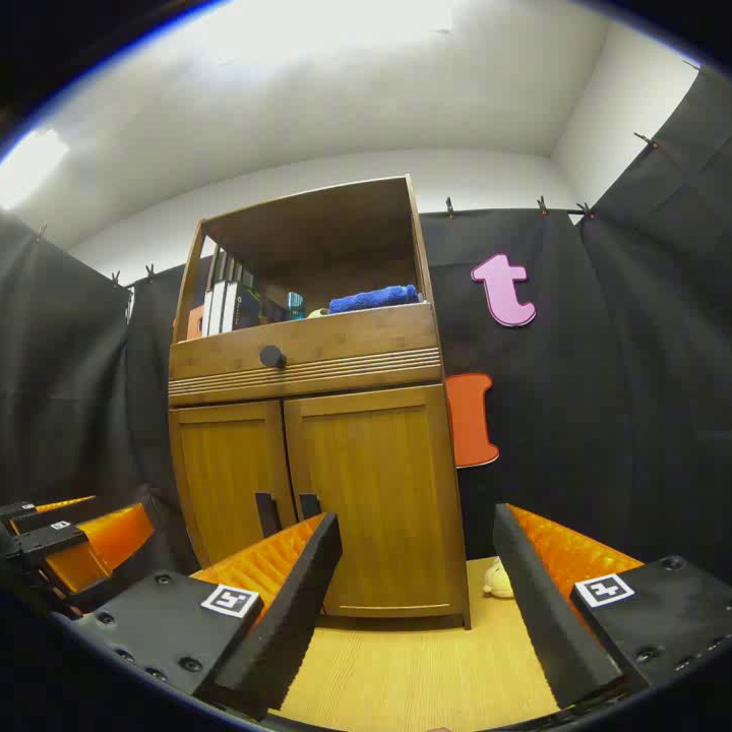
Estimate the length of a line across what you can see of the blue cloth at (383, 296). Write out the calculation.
Real size ≈ 17.6 cm
Edge pixels: (330, 304), (416, 292)
Apparent size = sqrt((416 - 330)^2 + (304 - 292)^2) = 87 px
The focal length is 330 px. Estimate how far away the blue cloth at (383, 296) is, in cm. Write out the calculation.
Distance from the camera = focal length * real size / apparent size = 330 * 17.6 / 87 = 66.8 cm
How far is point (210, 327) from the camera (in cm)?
68.3
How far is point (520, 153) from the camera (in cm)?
205.7
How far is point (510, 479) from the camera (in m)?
0.92
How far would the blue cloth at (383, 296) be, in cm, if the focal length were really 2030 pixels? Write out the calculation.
Distance from the camera = focal length * real size / apparent size = 2030 * 17.6 / 87 = 410.7 cm
